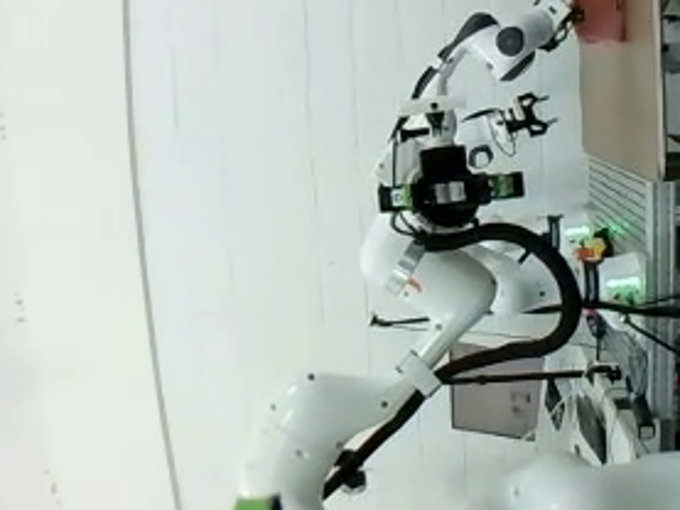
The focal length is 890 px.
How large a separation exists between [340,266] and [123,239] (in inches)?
37.97

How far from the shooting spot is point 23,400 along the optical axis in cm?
393.1

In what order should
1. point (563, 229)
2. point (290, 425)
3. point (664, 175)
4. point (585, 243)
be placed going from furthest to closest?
point (563, 229)
point (585, 243)
point (664, 175)
point (290, 425)

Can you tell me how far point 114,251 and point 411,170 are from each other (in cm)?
304.0

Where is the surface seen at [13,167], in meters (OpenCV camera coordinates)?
(-1.485, -0.388, 3.778)

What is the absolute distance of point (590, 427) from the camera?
2.590m

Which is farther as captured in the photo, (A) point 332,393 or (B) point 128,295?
(B) point 128,295

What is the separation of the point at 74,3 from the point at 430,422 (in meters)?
2.356

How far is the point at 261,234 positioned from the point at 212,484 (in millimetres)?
1208

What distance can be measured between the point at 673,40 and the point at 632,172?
367 mm

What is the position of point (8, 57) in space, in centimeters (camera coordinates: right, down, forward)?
(-151.4, -87.1, 370.7)

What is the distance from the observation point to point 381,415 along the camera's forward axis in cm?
107.4

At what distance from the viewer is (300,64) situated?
371.9 cm

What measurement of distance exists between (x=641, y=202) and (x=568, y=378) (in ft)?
3.247

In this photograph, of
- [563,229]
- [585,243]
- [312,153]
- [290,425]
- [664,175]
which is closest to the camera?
[290,425]

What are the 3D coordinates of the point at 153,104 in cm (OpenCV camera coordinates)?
(-83.5, -65.7, 379.0)

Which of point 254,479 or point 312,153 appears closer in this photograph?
point 254,479

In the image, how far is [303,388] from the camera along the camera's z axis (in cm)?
107.4

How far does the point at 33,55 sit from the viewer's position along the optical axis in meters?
3.707

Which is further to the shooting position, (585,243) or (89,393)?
(89,393)

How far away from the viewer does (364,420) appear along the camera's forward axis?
3.507ft

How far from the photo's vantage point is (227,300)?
3.900 meters

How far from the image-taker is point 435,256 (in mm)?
1079
